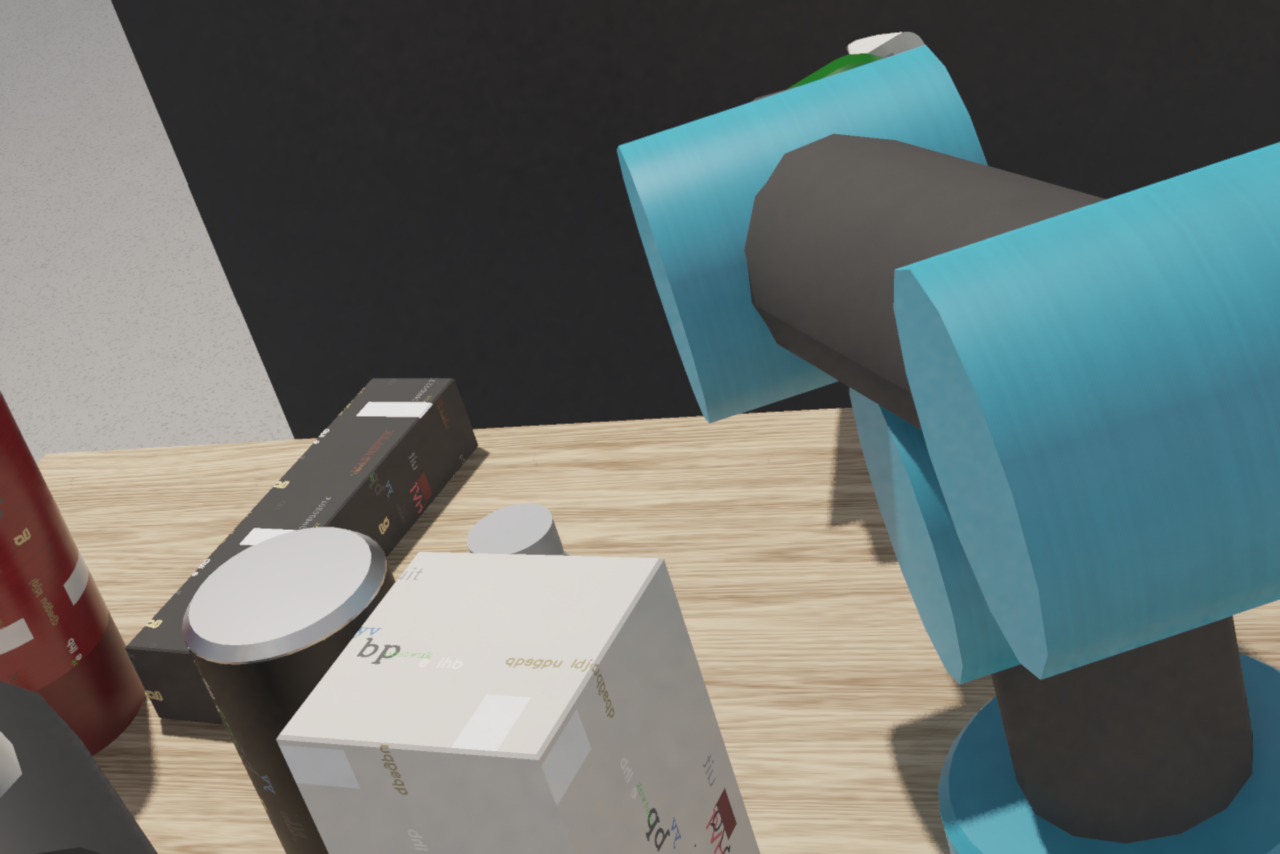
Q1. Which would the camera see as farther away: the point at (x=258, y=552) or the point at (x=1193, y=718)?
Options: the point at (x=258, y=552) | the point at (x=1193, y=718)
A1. the point at (x=258, y=552)

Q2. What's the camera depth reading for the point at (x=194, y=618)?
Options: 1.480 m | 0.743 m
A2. 0.743 m

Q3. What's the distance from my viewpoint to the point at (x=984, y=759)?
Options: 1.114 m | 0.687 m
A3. 0.687 m

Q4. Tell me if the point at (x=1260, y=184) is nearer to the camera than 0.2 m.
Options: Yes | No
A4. No

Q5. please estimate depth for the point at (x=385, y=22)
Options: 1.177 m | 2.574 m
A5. 1.177 m

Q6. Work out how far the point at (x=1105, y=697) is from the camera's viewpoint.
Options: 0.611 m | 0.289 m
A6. 0.611 m

